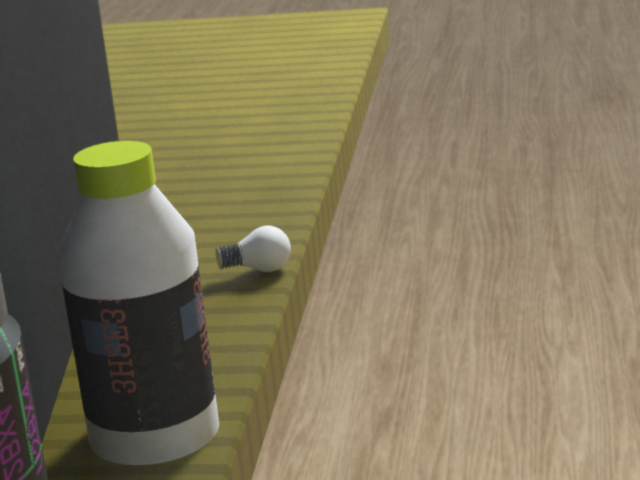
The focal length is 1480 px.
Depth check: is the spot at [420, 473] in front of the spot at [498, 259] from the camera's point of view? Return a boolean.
True

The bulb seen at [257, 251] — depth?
29.5in.

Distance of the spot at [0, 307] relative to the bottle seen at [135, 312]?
6.5in.

